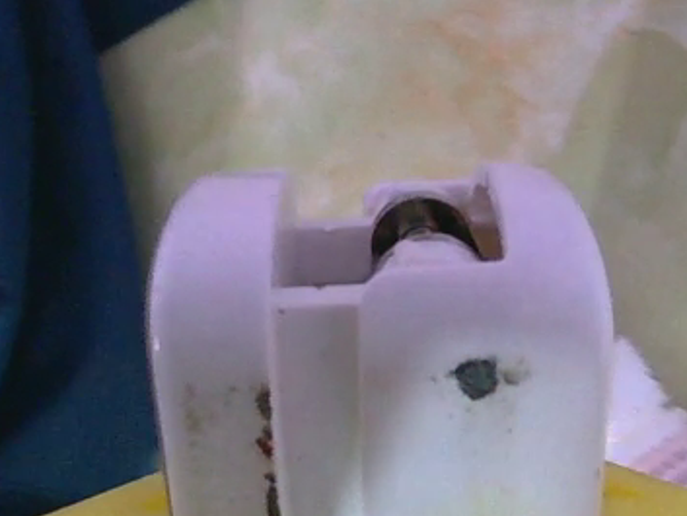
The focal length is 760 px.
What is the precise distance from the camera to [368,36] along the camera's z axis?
205 millimetres

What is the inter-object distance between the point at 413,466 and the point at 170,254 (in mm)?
25

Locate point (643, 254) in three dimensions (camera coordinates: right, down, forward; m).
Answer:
(0.070, -0.001, 0.175)

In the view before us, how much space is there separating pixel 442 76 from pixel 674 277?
7.6cm

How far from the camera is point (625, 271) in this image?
17.7cm

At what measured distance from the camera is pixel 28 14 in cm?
21.0

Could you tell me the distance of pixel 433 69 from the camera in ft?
0.647

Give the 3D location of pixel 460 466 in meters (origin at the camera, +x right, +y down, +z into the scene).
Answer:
(0.009, 0.016, 0.060)

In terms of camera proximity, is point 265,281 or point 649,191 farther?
point 649,191

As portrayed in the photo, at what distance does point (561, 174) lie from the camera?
0.183m

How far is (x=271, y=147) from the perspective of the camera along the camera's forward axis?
0.729 feet

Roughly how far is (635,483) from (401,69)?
142 mm

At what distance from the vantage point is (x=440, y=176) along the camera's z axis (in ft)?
0.648

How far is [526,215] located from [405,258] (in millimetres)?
11

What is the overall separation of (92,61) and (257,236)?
0.603 ft

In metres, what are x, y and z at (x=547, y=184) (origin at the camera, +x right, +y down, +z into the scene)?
(0.018, -0.007, 0.066)

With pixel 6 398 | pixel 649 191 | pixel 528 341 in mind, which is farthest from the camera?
pixel 6 398

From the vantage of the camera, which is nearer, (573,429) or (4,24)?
(573,429)

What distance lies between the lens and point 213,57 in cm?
23.0

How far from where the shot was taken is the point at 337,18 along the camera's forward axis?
0.209m

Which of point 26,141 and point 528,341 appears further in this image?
point 26,141

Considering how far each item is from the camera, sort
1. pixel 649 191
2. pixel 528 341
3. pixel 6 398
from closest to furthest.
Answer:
pixel 528 341
pixel 649 191
pixel 6 398

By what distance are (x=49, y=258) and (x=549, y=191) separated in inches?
6.89
